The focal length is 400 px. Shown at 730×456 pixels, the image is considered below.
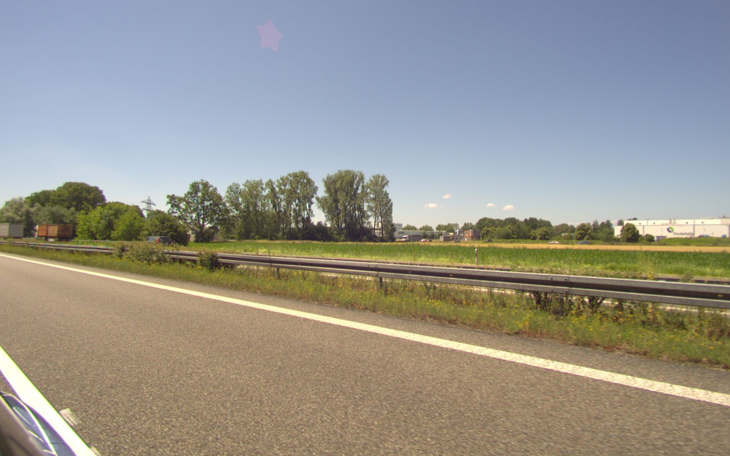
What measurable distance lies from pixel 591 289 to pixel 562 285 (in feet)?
1.34

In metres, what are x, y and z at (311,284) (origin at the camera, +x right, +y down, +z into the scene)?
(-1.47, 1.51, 11.07)

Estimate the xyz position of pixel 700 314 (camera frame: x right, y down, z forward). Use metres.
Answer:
(4.88, 1.22, 5.93)

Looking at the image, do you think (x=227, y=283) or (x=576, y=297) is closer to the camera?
(x=576, y=297)

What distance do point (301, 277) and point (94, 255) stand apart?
17858mm

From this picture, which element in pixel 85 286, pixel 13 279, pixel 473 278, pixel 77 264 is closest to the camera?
pixel 473 278

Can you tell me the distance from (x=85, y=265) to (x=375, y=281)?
15.5 m

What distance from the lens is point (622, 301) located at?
20.9 ft

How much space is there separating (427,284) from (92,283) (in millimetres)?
9948

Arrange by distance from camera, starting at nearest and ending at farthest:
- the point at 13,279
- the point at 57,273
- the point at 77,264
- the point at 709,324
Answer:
the point at 709,324
the point at 13,279
the point at 57,273
the point at 77,264

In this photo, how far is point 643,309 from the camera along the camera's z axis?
6150 millimetres

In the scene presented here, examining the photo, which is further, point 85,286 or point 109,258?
point 109,258

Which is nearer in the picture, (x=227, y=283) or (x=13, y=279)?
(x=227, y=283)

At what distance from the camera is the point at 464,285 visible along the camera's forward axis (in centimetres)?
797

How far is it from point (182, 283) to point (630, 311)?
34.8ft

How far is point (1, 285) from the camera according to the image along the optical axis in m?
11.5

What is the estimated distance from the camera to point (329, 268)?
1009 centimetres

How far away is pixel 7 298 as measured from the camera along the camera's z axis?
904cm

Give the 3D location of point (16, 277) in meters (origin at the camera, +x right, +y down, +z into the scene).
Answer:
(-12.04, 1.66, 13.52)

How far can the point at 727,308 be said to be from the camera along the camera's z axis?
551 cm

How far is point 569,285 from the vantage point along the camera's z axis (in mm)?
6587

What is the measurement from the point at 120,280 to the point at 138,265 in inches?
160

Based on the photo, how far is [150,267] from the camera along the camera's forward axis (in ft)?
50.6
